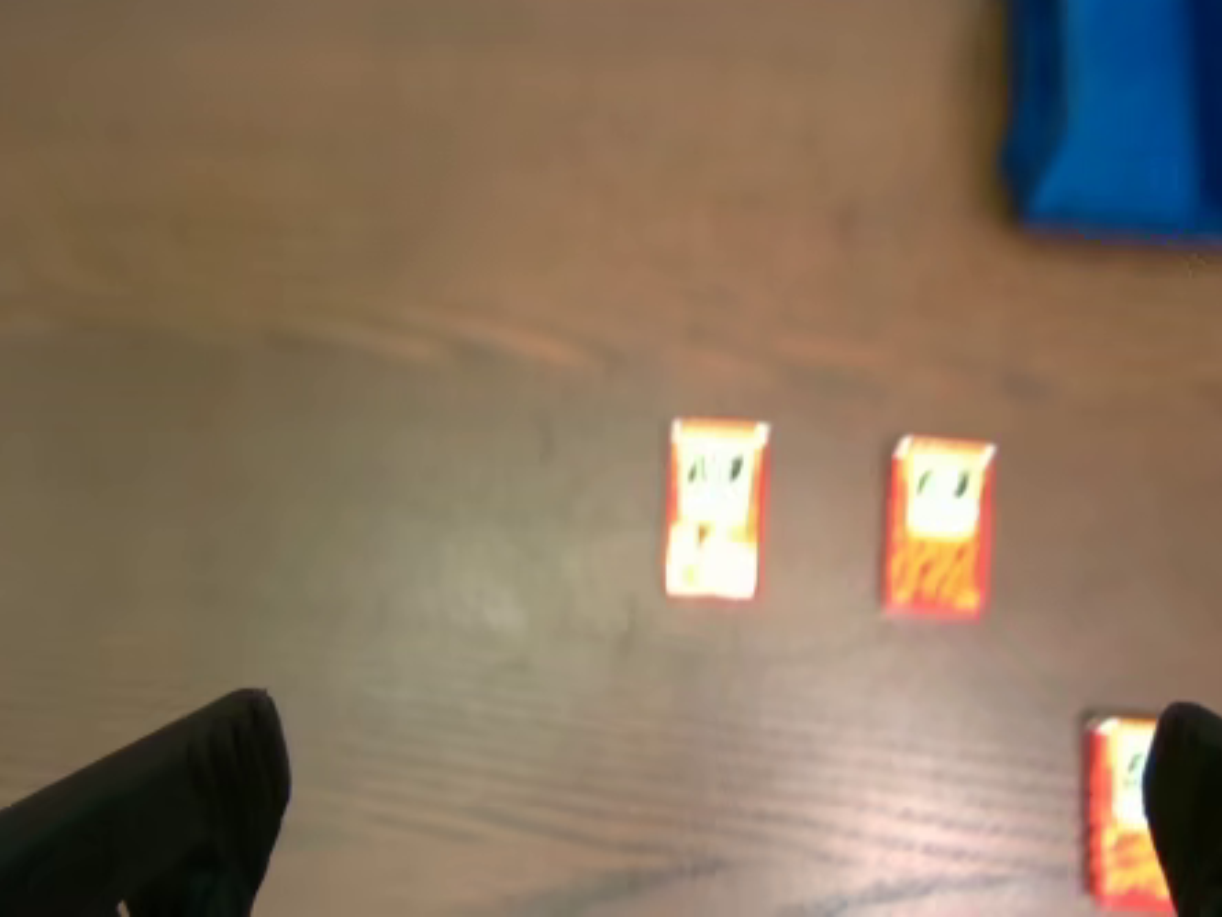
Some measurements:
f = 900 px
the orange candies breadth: 35 mm.
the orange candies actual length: 68 mm.
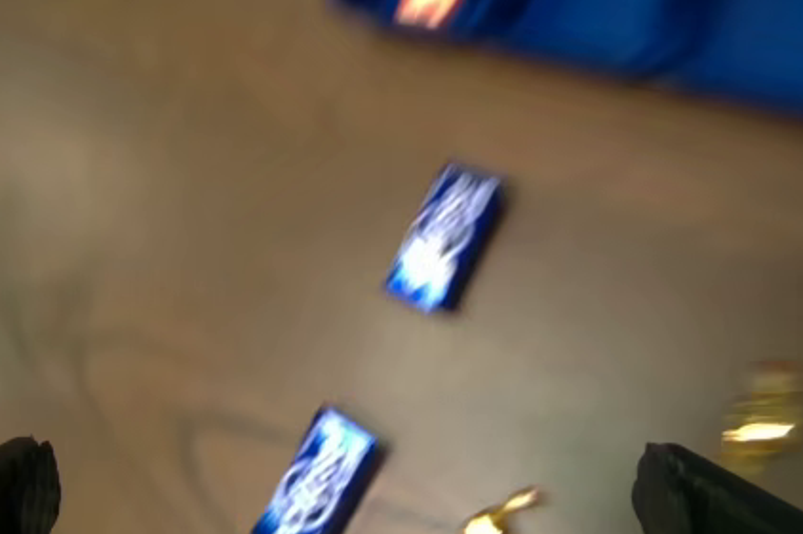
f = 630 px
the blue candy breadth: 39 mm.
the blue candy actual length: 81 mm.
